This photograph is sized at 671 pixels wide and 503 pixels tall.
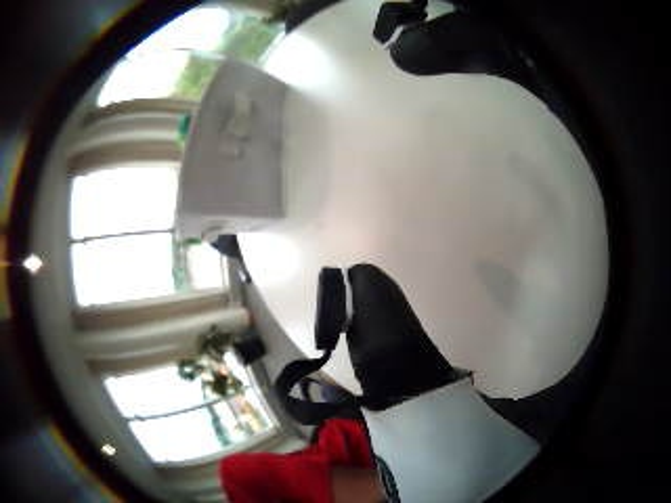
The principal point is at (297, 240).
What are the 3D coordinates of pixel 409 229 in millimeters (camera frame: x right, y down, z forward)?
(110, -12, 141)

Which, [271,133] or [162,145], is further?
[162,145]

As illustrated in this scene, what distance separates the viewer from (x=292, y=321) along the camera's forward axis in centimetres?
29.7

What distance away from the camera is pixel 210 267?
2.529 meters

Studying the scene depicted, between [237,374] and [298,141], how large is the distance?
9.640 feet

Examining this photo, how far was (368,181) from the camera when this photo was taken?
6.73 inches

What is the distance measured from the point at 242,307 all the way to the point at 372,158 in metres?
2.711

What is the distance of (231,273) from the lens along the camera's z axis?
2465mm

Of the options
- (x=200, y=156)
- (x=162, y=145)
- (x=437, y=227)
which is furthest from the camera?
(x=162, y=145)

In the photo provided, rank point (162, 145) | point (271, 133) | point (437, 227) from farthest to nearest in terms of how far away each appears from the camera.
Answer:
point (162, 145) → point (271, 133) → point (437, 227)

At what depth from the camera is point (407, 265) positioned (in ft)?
0.470

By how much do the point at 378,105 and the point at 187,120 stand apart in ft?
1.160

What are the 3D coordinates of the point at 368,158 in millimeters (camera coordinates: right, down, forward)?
(81, -97, 167)

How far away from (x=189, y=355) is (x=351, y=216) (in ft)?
8.298

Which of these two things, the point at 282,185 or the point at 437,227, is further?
the point at 282,185

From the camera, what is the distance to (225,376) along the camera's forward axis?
1.626 meters

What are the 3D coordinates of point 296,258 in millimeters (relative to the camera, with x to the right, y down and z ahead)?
(-3, 30, 275)

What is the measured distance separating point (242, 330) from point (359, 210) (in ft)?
8.444

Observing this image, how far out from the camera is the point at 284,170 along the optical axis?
287 mm

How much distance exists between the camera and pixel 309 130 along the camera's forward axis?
234 millimetres

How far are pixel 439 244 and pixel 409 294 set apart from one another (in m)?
0.058

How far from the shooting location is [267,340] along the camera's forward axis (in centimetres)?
191.3

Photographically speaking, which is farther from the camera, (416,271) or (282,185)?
(282,185)
